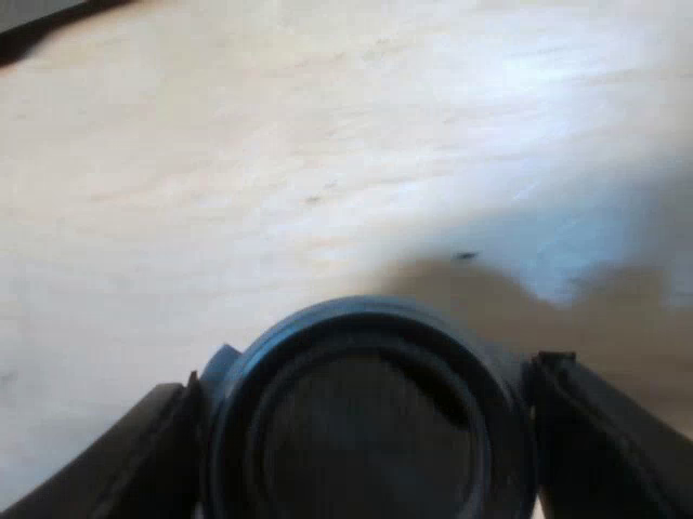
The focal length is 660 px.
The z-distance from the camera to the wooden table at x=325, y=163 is 6.6 inches.
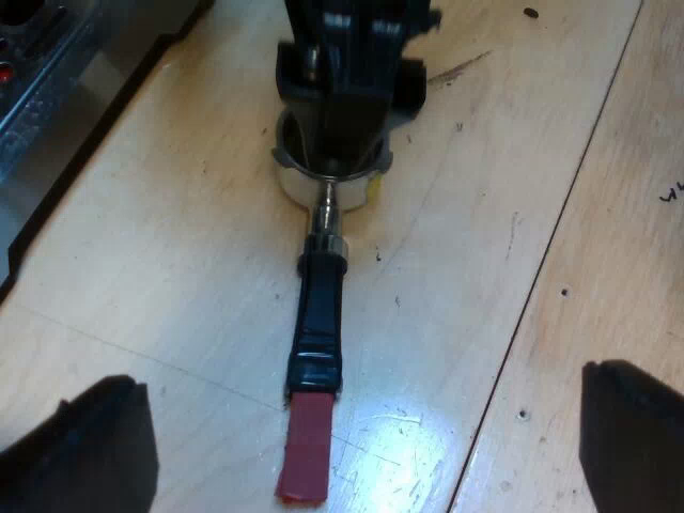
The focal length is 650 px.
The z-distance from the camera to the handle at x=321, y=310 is 12.6 inches.
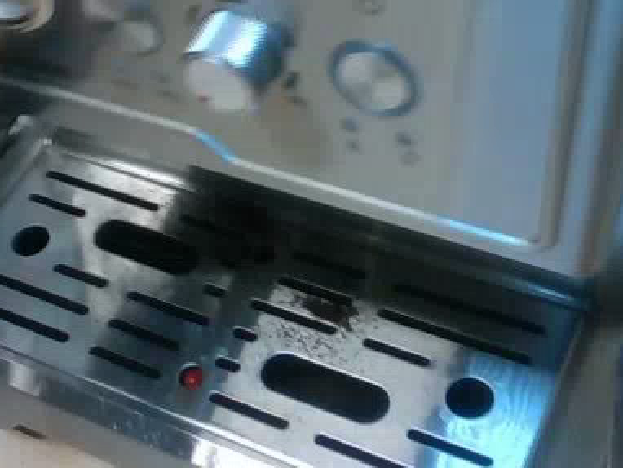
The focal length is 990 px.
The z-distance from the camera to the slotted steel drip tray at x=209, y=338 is 17.1 inches.
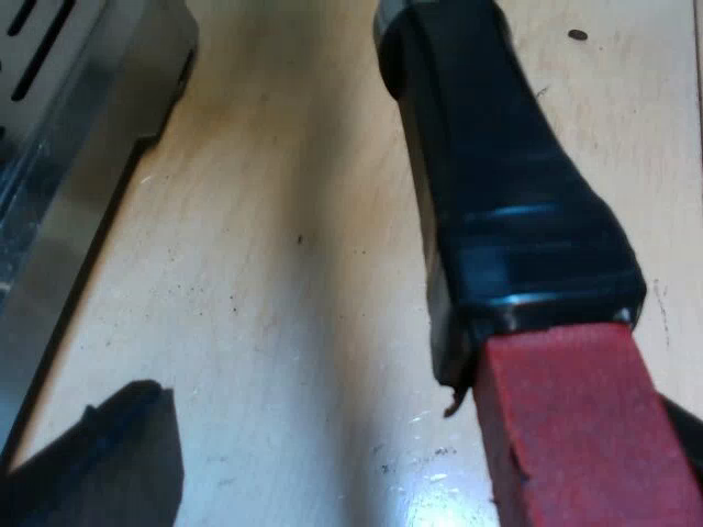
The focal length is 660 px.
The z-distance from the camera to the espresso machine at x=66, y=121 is 9.9 inches.
